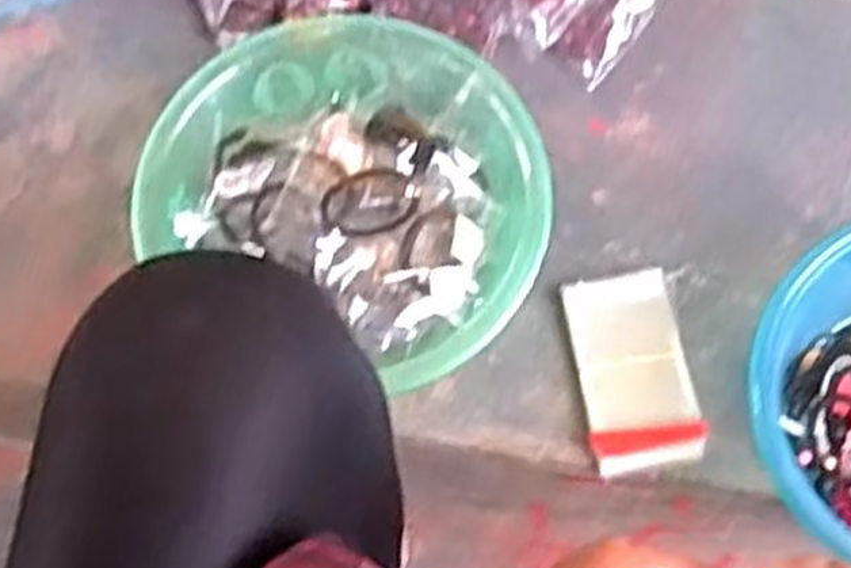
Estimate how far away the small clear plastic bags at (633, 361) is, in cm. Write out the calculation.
Edges: (614, 276), (652, 471)
Real span ≈ 12.4 cm
Apparent span = √((652 - 614)² + (471 - 276)²) = 199 px
Focal length ≈ 1080 px
Depth = focal length · real span / apparent span = 1080 · 12.4 / 199 = 67.3 cm
